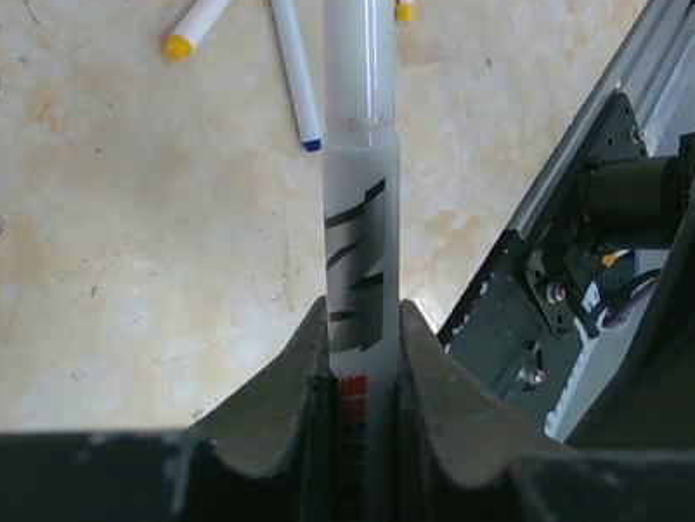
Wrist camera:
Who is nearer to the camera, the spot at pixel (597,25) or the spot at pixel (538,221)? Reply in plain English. The spot at pixel (538,221), by the look of it.
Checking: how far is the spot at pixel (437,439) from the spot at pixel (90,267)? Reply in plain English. Straight line: 18.4 cm.
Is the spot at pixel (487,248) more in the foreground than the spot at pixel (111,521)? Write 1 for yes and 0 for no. 0
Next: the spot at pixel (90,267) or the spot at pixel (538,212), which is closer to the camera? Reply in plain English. The spot at pixel (90,267), it seems.
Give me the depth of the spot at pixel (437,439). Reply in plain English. It's roughly 7.8 cm from the lens.
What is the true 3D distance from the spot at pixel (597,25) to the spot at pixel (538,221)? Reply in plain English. Somewhere around 17.9 cm.
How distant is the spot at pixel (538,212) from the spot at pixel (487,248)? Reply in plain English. Close to 5.6 cm.
